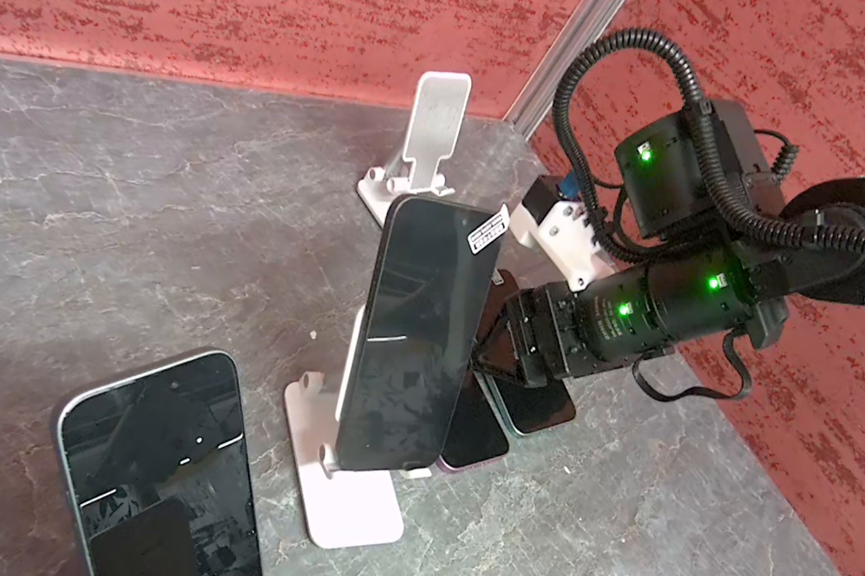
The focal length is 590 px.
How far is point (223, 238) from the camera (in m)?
0.461
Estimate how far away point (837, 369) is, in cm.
60.0
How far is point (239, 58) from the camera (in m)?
0.591
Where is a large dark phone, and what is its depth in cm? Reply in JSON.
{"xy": [150, 436], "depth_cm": 21.2}
